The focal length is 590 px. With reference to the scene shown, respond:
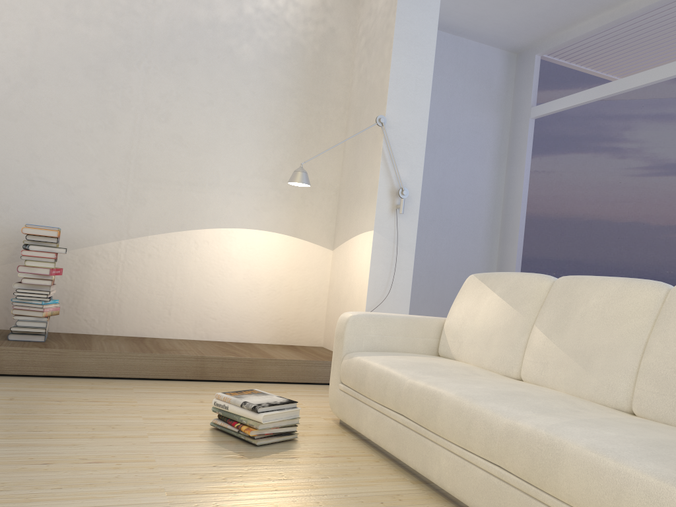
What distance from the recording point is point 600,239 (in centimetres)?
929

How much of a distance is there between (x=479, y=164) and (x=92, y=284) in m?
4.45

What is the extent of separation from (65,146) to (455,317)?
2831 millimetres

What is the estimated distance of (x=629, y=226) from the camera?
9119 millimetres

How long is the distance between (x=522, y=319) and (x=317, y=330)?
2.29 meters

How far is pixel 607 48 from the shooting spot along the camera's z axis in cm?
633

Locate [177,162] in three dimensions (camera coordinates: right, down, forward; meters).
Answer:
(-1.17, -0.67, 4.27)

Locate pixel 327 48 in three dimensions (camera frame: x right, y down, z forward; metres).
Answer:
(-0.09, -1.65, 4.72)

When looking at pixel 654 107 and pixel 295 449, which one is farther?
pixel 654 107

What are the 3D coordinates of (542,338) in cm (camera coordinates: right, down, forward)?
(87, 36, 249)

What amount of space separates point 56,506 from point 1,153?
9.55 feet

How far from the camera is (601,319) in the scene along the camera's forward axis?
7.45 feet

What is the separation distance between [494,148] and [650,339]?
16.6 ft

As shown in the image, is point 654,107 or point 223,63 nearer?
point 223,63

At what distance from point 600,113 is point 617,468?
9.20 meters

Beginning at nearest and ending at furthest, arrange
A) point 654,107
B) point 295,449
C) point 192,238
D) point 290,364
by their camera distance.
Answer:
point 295,449, point 290,364, point 192,238, point 654,107

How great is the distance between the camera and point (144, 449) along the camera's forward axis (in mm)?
2255

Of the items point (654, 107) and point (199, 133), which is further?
point (654, 107)

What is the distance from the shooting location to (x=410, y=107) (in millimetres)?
4214

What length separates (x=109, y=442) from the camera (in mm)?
2298

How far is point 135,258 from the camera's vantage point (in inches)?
164

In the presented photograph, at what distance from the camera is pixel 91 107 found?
4.04m

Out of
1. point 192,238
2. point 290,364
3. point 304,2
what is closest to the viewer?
point 290,364
